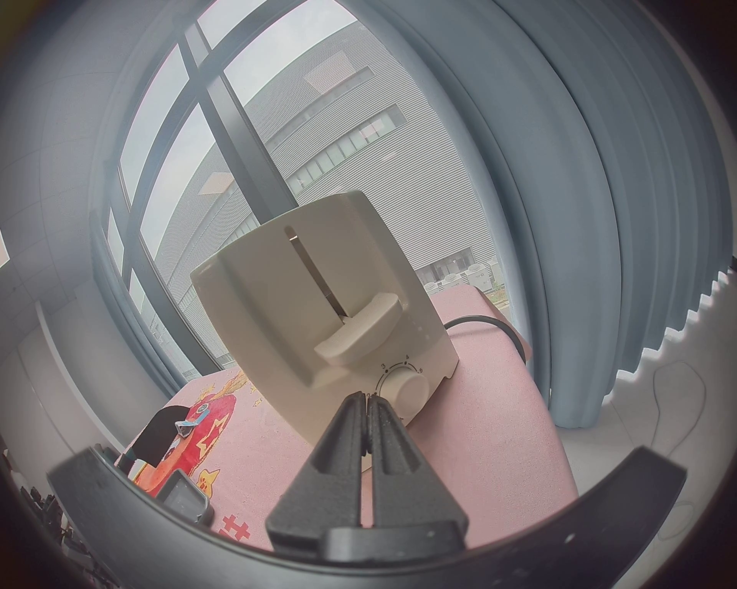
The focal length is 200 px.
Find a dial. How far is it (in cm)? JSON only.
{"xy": [402, 392], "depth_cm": 10.3}
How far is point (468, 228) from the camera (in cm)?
56.5
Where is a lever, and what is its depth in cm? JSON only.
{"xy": [361, 338], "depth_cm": 8.8}
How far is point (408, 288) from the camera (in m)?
0.13
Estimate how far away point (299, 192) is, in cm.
60.9
